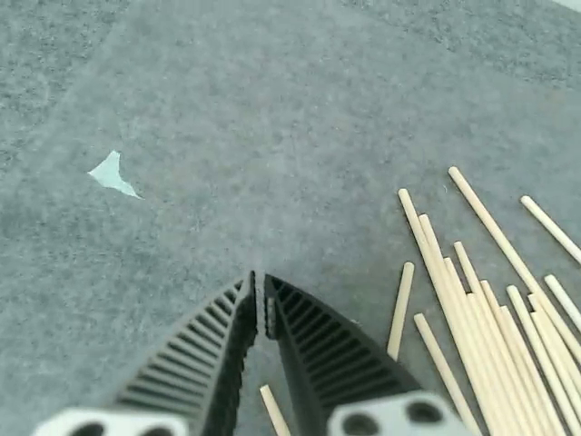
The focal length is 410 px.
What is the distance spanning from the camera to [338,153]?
21.2 cm

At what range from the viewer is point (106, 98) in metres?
0.193

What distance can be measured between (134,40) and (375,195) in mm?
142

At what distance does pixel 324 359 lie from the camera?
0.298ft

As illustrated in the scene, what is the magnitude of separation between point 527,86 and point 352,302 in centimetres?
17.1

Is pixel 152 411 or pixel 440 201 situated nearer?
pixel 152 411

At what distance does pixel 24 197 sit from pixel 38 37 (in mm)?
81

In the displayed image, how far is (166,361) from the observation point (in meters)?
0.090

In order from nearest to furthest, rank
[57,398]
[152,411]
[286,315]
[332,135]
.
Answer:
[152,411] < [286,315] < [57,398] < [332,135]

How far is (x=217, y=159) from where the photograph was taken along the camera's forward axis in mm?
197

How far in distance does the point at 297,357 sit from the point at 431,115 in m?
0.181

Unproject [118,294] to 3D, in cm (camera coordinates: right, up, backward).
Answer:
(-6.8, -3.3, -17.0)

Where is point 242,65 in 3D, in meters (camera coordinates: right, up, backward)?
(-0.021, 0.077, -0.214)

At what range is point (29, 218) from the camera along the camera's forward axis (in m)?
0.172

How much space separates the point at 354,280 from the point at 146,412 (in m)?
0.133

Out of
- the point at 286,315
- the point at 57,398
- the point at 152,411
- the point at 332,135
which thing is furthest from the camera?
the point at 332,135

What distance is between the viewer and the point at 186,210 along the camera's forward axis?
18.7 centimetres

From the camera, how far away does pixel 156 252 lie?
179mm

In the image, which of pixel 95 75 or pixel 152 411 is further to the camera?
pixel 95 75

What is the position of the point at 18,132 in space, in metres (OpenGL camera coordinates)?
(-0.116, 0.036, -0.182)

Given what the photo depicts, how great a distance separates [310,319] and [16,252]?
5.16 inches

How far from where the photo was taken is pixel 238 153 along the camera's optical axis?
0.656 ft

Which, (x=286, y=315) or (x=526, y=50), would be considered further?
(x=526, y=50)
